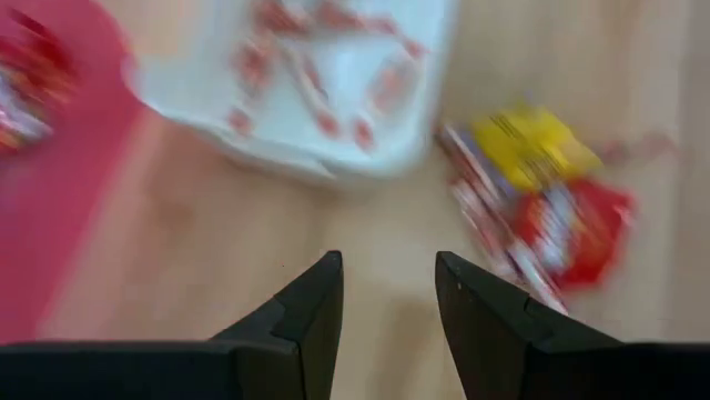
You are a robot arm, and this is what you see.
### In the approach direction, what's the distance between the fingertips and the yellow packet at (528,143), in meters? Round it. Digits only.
0.14

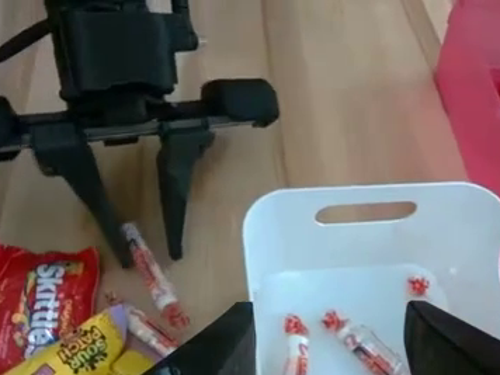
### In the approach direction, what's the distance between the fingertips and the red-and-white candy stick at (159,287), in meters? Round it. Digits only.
0.15

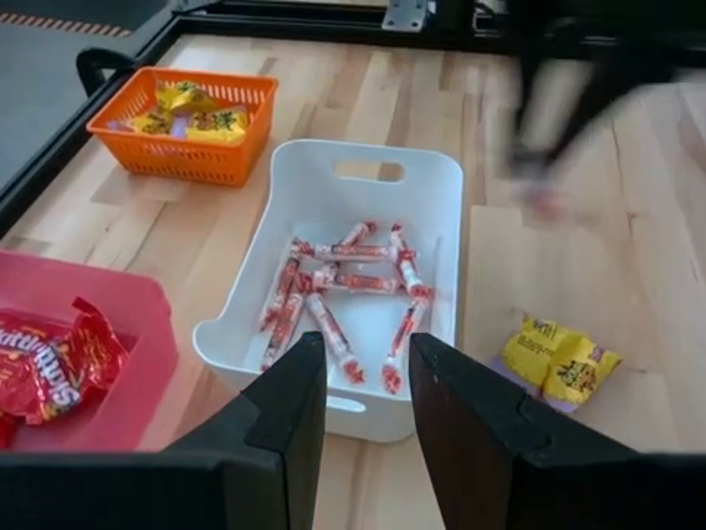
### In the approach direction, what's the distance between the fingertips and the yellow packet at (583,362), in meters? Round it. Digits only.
0.16

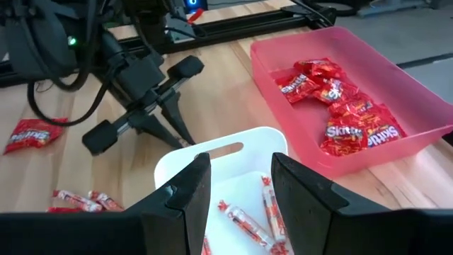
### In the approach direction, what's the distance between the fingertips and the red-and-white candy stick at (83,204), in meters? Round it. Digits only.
0.13

